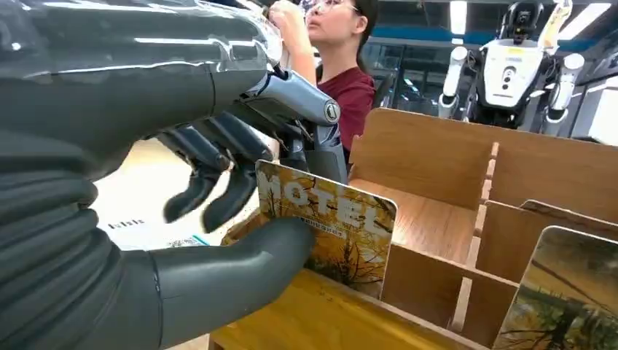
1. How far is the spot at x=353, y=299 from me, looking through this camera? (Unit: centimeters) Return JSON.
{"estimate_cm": 10.4}
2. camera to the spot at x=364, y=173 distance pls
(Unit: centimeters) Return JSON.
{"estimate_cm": 23.6}
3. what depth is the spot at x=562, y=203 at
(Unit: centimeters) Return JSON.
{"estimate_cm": 18.3}
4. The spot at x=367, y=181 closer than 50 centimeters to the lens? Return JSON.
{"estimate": true}
